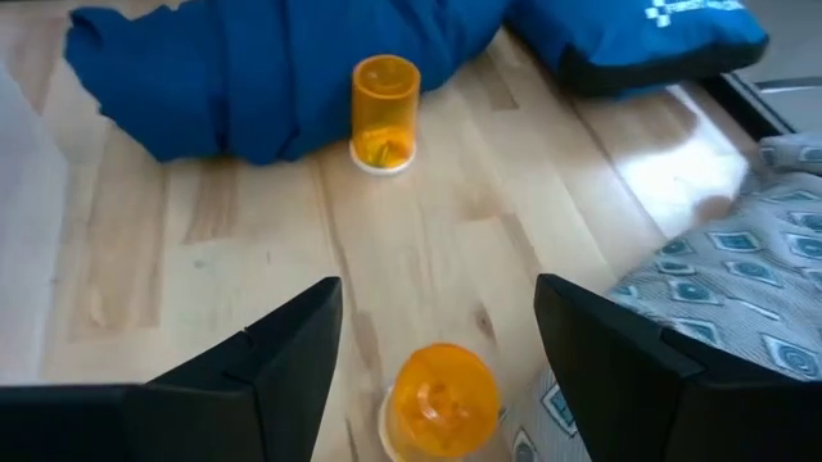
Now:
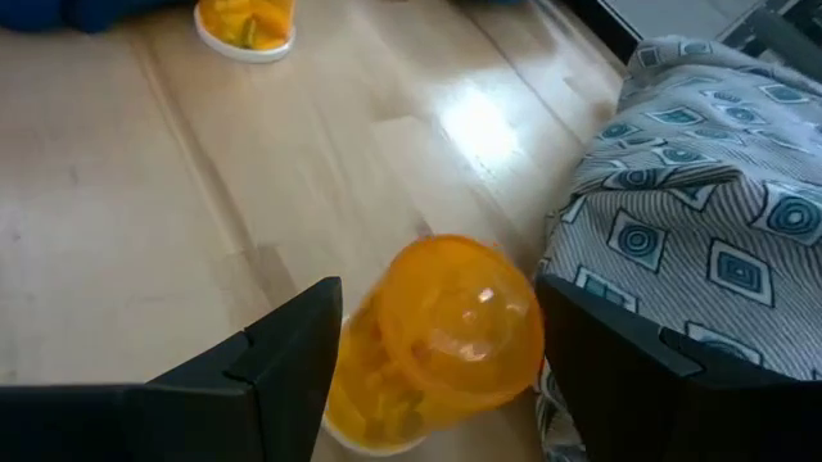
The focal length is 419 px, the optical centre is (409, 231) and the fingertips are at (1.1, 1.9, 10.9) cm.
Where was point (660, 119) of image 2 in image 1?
[719, 243]
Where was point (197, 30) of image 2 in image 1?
[350, 156]
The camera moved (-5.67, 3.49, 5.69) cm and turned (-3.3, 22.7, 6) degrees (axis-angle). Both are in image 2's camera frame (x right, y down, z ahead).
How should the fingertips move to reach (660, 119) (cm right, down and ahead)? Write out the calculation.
Match in image 1: (719, 243)
Lens distortion: small
Without the rotation = (719, 243) rotated by (3.3, -22.7, -6) degrees = (511, 199)
Parallax in x = 511 − 660 = -149 px
Pixels from centre = 511 − 409 = 102 px
Depth = (focal length × move right − pixels from centre × move ahead) ÷ parallax = (419 × (-5.67) − 102 × 5.69) ÷ (-149) = (-2375.73 − 580.38) ÷ (-149) = -2956.11 ÷ (-149) = 19.8 cm
Right of the camera ≈ 12.0 cm
Down from the camera ≈ -5.4 cm
Offset = (right, down, depth) − fingertips = (12.0, -5.4, 19.8) − (1.1, 1.9, 10.9) = (10.9, -7.3, 8.9) cm
If I closed now, would that point be between the fingertips? no
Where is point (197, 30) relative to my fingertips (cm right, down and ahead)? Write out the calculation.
Match in image 1: (350, 156)
Lens distortion: small
Without the rotation = (350, 156) rotated by (3.3, -22.7, -6) degrees = (147, 134)
Parallax in y = 134 − 30 = 104 px
Pixels from centre = 134 − 231 = -97 px
Depth = (focal length × move down − pixels from centre × move ahead) ÷ parallax = (419 × 3.49 − (-97) × 5.69) ÷ 104 = (1462.31 − (-551.93)) ÷ 104 = 2014.24 ÷ 104 = 19.4 cm
Right of the camera ≈ -10.0 cm
Down from the camera ≈ -9.4 cm
Offset = (right, down, depth) − fingertips = (-10.0, -9.4, 19.4) − (1.1, 1.9, 10.9) = (-11.1, -11.3, 8.5) cm
If I closed now, would that point be between the fingertips? no
